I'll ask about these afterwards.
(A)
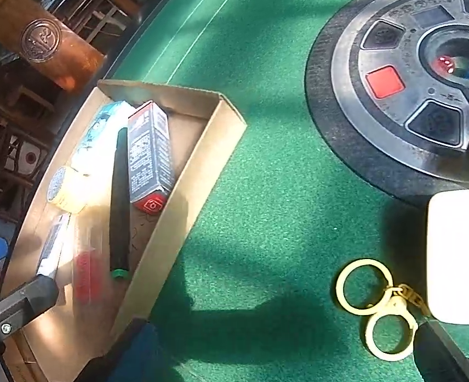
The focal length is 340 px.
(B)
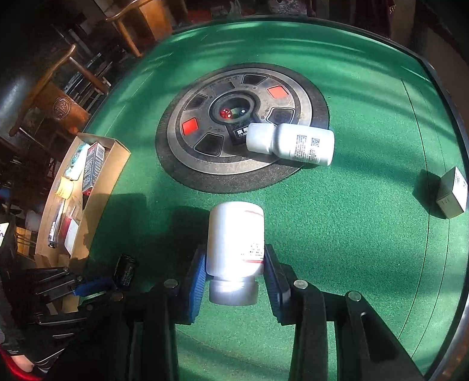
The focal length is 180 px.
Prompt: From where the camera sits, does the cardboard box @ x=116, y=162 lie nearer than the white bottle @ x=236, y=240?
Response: No.

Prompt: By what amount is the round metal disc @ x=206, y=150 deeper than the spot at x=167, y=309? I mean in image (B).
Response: 5.7 inches.

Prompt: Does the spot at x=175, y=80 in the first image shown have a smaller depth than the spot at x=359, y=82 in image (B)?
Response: No.

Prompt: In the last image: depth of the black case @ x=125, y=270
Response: 5.8 inches.

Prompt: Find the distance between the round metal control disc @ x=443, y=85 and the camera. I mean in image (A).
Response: 6.9 inches.

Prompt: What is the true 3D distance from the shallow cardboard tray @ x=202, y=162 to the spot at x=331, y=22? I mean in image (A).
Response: 6.4 inches.

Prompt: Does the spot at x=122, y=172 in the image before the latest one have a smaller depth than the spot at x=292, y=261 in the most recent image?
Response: No.

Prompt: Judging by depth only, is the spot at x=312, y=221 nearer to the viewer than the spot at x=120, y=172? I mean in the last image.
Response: Yes.

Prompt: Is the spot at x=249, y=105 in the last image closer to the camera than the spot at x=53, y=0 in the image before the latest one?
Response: Yes.

